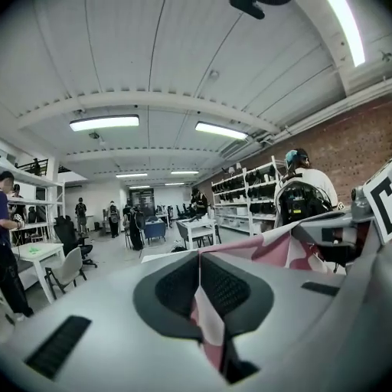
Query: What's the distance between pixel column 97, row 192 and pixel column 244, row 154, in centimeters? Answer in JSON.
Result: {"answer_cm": 631.1}
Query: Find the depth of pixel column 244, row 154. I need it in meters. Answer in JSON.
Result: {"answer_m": 3.668}
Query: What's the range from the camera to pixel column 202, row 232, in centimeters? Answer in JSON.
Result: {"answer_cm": 225.7}
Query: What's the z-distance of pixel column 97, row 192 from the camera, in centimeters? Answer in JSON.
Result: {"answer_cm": 433.0}
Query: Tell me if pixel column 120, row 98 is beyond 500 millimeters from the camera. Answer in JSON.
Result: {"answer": true}
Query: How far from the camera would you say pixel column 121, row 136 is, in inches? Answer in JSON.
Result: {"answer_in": 92.2}
